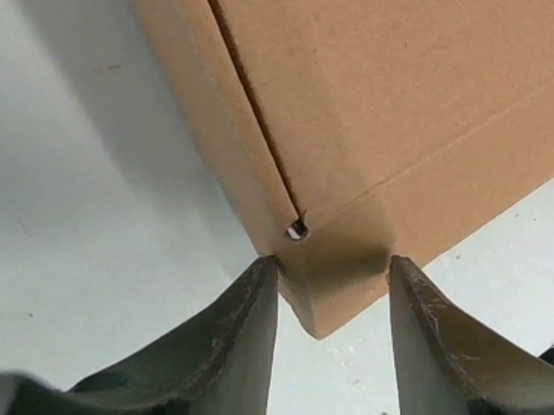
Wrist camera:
Operator: Need depth of pixel (229,179) from the camera. Round it.
Robot: 0.13 metres
Operator: Pixel (459,206) or pixel (274,67), which one's closer?
Robot: Pixel (274,67)
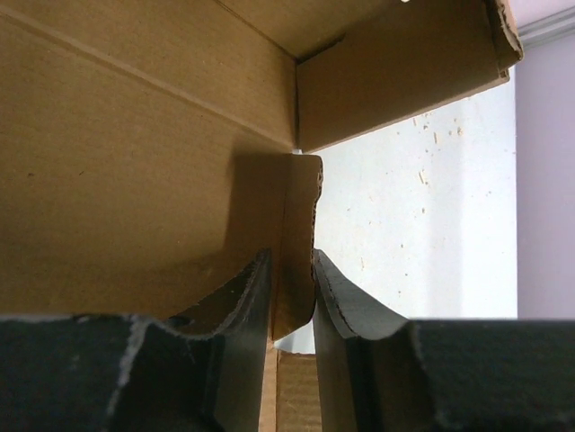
Operator: Need depth of pixel (458,183) from the camera. Round it.
Robot: 0.35 metres
Operator: Pixel (451,22) or pixel (462,138), which one's closer?
Robot: Pixel (451,22)
